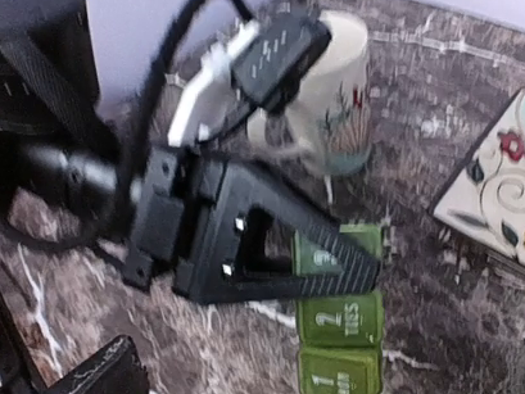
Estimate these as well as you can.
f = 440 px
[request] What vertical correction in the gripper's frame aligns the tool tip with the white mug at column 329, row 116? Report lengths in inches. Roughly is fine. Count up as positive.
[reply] -2
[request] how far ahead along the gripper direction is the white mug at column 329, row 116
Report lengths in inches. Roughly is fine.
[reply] 11
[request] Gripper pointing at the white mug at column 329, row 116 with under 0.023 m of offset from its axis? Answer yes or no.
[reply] No
